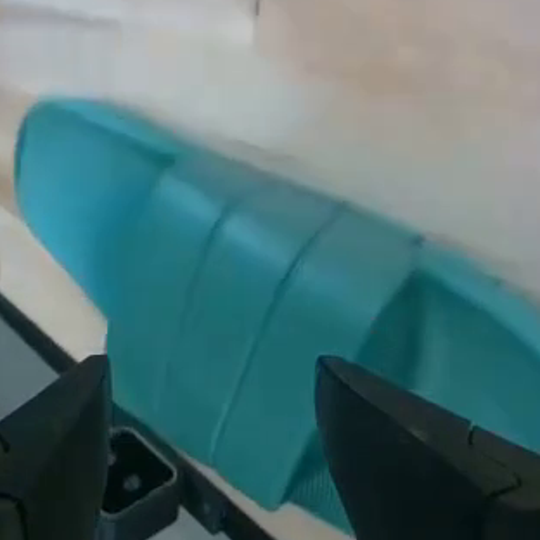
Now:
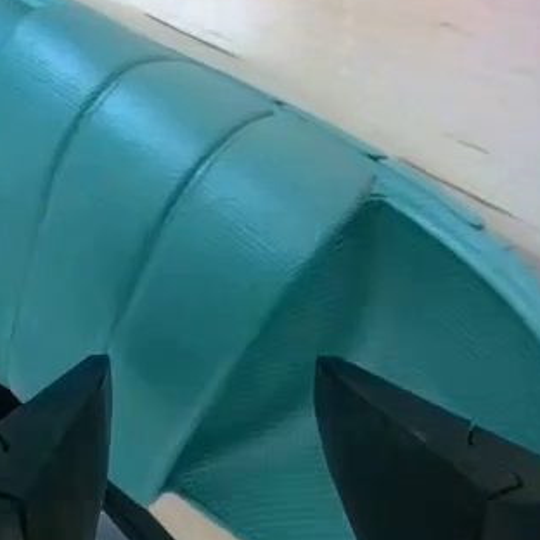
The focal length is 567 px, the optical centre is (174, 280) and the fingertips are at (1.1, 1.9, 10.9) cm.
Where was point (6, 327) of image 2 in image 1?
[158, 383]
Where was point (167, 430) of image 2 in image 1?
[284, 451]
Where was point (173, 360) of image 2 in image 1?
[287, 394]
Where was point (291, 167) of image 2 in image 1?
[358, 256]
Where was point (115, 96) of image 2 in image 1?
[231, 224]
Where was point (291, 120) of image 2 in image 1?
[353, 219]
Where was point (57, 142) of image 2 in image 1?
[196, 262]
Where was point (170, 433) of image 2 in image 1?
[286, 453]
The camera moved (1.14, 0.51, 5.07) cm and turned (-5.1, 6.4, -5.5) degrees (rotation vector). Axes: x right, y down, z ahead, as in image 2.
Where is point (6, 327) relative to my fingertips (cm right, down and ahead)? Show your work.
In image 1: (158, 383)
Lens distortion: small
Corrected for the turn = (158, 383) rotated by (5.1, -6.4, 5.5) degrees = (87, 327)
Parallax in x = 87 - 6 = 81 px
Pixels from centre = 87 - 174 = -87 px
Depth = (focal length · move right - pixels from centre · move ahead) / parallax = (567 · 1.14 - (-87) · 5.07) / 81 = (646.38 - (-441.09)) / 81 = 1087.47 / 81 = 13.4 cm
Right of the camera = (x - centre x) · depth / focal length = (6 - 174) · 13.4 / 567 = -4.0 cm
Down from the camera = (y - centre y) · depth / focal length = (327 - 280) · 13.4 / 567 = 1.1 cm
From the fingertips = (right, down, depth) - fingertips = (-4.0, 1.1, 13.4) - (1.1, 1.9, 10.9) = (-5.1, -0.8, 2.5) cm
Would closing now pinch that exact spot? no
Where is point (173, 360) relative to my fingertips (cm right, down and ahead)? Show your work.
In image 1: (287, 394)
Lens distortion: small
Corrected for the turn = (287, 394) rotated by (5.1, -6.4, 5.5) degrees = (213, 348)
Parallax in x = 213 - 173 = 40 px
Pixels from centre = 213 - 174 = 39 px
Depth = (focal length · move right - pixels from centre · move ahead) / parallax = (567 · 1.14 - 39 · 5.07) / 40 = (646.38 - 197.73) / 40 = 448.65 / 40 = 11.2 cm
Right of the camera = (x - centre x) · depth / focal length = (173 - 174) · 11.2 / 567 = 0.0 cm
Down from the camera = (y - centre y) · depth / focal length = (360 - 280) · 11.2 / 567 = 1.6 cm
From the fingertips = (right, down, depth) - fingertips = (0.0, 1.6, 11.2) - (1.1, 1.9, 10.9) = (-1.1, -0.3, 0.3) cm
Would closing now pinch that exact spot? yes
